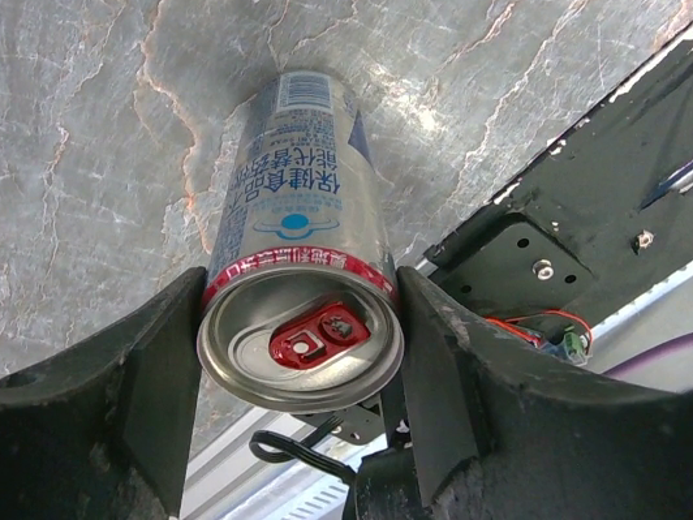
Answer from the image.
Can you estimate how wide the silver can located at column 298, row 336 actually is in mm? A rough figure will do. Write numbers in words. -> forty-five millimetres
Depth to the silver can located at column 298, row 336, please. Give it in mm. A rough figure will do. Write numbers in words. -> one hundred twenty-three millimetres
